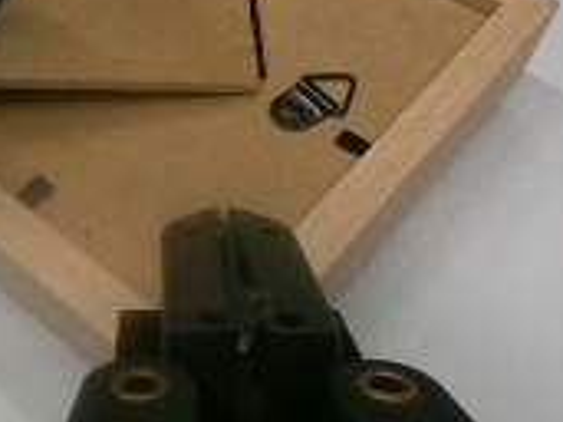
Comparing the spot at pixel [321, 182] with the spot at pixel [442, 413], the nearer to the camera is the spot at pixel [442, 413].
Of the spot at pixel [205, 192] and the spot at pixel [334, 47], the one sitting further away is the spot at pixel [334, 47].
The estimated distance from the spot at pixel [321, 182] to the spot at pixel [334, 47] is 4 centimeters.
In this image, the depth of the spot at pixel [307, 163] is roughly 14 centimeters.
The photo places the spot at pixel [281, 14] at a depth of 16 centimeters.
The estimated distance from the spot at pixel [307, 163] to the spot at pixel [205, 192] is 2 centimeters.
